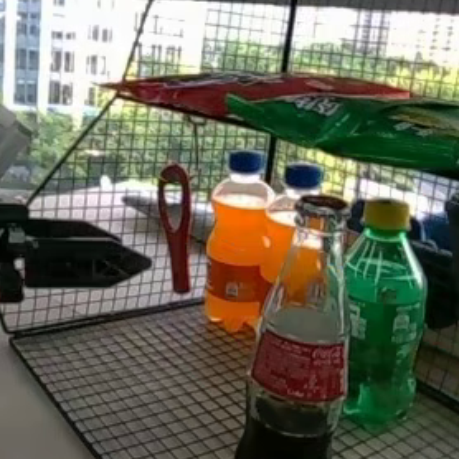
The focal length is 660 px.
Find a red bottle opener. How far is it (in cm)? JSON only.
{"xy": [175, 174], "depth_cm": 47.0}
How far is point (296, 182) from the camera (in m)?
0.497
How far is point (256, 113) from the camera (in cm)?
33.8
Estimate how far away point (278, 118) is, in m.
0.331
